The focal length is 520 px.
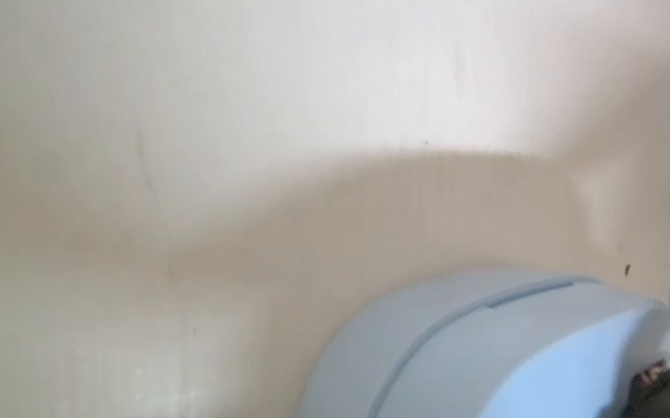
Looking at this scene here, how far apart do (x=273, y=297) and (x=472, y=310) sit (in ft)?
0.117

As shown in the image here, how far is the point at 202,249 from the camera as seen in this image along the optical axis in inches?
3.21

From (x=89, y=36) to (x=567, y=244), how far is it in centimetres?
11.4

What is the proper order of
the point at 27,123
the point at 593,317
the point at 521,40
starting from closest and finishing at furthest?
the point at 27,123 → the point at 593,317 → the point at 521,40

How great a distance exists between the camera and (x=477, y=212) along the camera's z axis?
4.39 inches

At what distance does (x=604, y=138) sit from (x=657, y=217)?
5.7 cm

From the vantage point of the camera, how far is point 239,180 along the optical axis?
8.3 centimetres

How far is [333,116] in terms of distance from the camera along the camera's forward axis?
3.51 inches

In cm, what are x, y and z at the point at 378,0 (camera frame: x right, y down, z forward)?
(0.8, -3.1, 9.1)

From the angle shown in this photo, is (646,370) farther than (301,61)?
Yes

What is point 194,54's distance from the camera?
0.253 ft

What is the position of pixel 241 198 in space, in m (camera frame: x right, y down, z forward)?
(-0.013, -0.001, 0.083)

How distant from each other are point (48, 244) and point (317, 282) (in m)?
0.040

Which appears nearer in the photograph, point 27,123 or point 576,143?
point 27,123

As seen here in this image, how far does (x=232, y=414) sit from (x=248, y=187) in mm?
36

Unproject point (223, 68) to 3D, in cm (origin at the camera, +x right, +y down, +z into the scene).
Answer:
(-1.5, -1.7, 7.9)

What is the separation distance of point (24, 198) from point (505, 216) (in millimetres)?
89

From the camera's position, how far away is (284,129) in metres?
0.085

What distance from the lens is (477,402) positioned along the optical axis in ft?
0.242

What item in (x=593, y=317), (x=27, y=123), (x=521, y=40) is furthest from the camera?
(x=521, y=40)

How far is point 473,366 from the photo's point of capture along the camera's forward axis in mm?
79

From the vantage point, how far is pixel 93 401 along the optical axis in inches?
3.01

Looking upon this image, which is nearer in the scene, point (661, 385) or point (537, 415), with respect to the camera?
point (537, 415)
